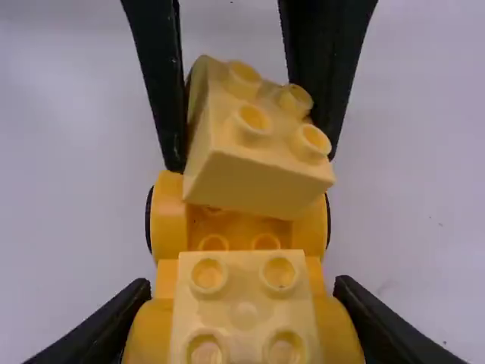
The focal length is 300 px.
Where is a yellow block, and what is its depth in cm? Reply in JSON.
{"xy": [258, 184], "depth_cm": 7.1}
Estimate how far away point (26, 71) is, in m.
0.192
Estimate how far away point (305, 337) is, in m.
0.062
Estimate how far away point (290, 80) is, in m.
0.099
